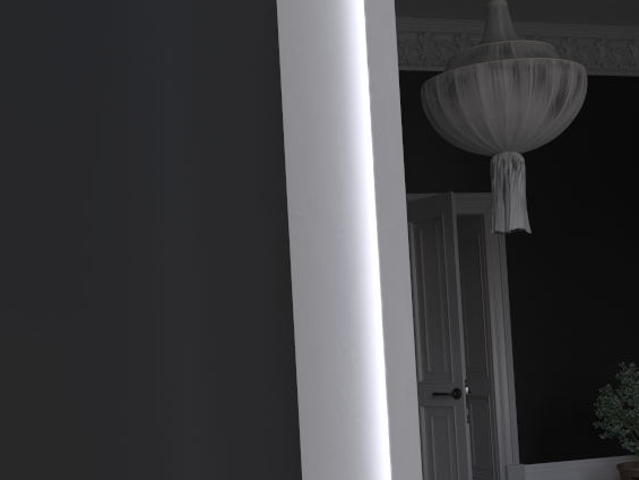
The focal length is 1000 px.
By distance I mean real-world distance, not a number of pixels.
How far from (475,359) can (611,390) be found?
1.14m

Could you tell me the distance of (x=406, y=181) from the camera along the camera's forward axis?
8.04 meters

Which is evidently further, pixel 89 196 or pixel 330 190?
pixel 89 196

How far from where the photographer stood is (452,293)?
6.96 m

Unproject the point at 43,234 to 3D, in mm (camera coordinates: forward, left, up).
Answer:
(1091, 303, 6)

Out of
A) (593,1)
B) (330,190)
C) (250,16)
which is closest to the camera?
(330,190)

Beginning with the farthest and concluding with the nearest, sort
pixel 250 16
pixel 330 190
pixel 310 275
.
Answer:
pixel 250 16 > pixel 310 275 > pixel 330 190

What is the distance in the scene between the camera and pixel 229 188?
3.82 ft

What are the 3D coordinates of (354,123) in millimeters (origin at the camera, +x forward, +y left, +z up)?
(972, -33, 110)

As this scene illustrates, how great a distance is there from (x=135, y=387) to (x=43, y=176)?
10.0 inches

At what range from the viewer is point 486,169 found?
27.2 feet

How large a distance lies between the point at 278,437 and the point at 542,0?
7.27 m

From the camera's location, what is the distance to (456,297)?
6.93 metres

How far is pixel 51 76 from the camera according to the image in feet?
3.66

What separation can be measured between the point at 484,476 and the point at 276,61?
7.55 metres

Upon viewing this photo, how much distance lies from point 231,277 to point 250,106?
20cm

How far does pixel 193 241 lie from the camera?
1.14 metres

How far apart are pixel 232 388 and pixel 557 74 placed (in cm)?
380

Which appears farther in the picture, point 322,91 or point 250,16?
point 250,16

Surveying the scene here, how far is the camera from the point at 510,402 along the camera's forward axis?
8073 millimetres

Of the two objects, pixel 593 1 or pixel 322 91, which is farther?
pixel 593 1

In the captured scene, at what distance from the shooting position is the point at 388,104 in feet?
2.92

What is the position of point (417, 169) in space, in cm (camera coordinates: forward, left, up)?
(809, -78, 56)
